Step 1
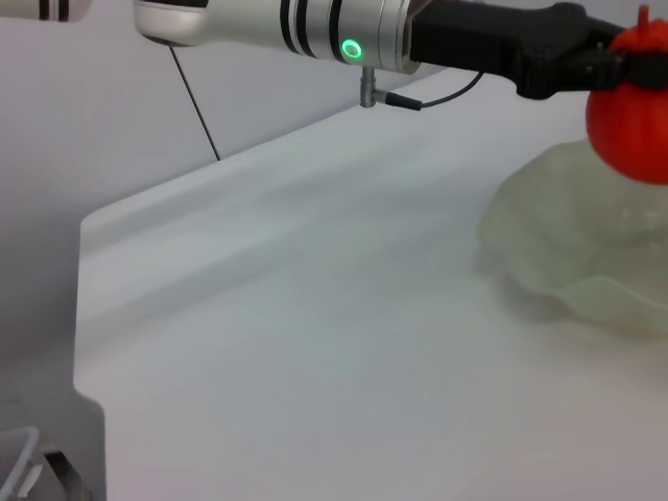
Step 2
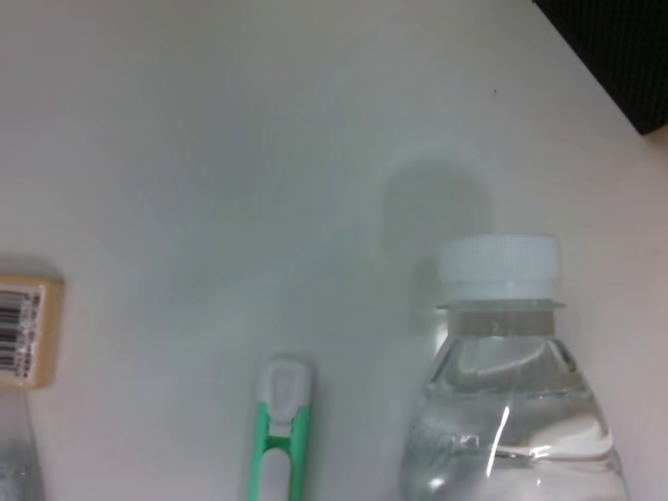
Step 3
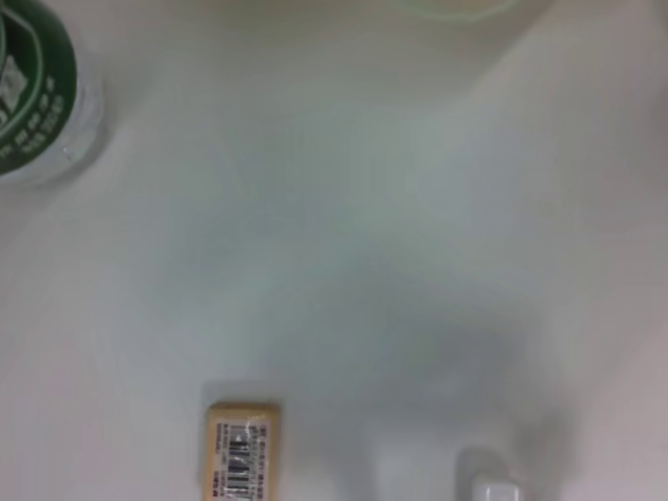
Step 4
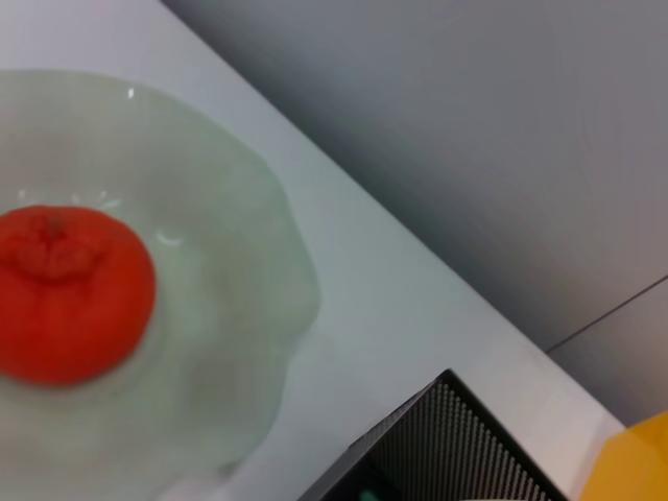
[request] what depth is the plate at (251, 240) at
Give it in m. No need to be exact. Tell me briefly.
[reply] Somewhere near 0.33 m.
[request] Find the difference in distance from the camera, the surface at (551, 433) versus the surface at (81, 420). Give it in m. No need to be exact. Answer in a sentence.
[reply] My estimate is 0.08 m.
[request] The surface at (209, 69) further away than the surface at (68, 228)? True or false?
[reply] true
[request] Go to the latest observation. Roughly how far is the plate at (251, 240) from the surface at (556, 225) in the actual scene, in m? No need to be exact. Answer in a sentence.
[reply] That's roughly 0.19 m.
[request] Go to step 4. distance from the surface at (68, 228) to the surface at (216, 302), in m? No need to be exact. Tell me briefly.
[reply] About 0.09 m.
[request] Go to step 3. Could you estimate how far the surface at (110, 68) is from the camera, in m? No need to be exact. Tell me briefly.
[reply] About 0.22 m.
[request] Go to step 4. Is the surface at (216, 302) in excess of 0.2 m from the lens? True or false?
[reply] true
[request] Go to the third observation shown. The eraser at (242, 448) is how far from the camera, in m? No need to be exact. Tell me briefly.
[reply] Close to 0.20 m.
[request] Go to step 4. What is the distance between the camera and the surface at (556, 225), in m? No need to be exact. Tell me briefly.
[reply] Somewhere near 0.39 m.
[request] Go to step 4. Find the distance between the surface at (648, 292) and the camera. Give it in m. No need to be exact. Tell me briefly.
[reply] About 0.38 m.
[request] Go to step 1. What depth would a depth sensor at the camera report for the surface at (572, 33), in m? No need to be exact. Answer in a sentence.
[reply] That's 0.37 m.
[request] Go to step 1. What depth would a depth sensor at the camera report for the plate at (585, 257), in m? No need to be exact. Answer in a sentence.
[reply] It's roughly 0.45 m from the lens.
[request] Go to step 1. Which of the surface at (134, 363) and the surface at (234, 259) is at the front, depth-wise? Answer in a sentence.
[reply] The closer one is the surface at (134, 363).
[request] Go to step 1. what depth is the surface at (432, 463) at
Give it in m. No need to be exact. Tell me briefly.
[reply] Maybe 0.34 m.
